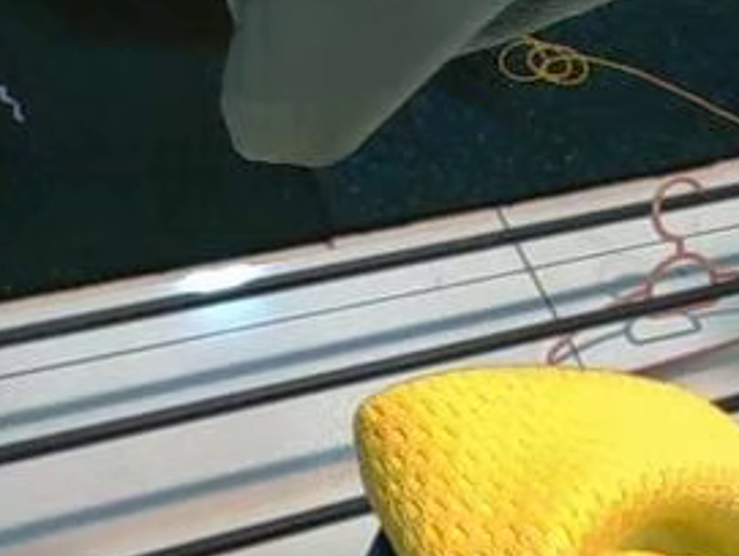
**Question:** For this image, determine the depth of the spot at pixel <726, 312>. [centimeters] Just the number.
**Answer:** 109.3

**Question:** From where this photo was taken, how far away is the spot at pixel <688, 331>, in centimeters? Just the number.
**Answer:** 107.2

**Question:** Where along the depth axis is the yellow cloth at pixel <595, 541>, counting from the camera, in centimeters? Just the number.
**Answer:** 7.7

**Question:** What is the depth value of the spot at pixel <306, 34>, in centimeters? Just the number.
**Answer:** 38.8

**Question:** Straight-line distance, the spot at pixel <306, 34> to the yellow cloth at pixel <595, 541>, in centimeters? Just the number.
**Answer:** 33.0

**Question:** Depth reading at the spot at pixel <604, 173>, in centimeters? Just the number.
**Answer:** 118.8

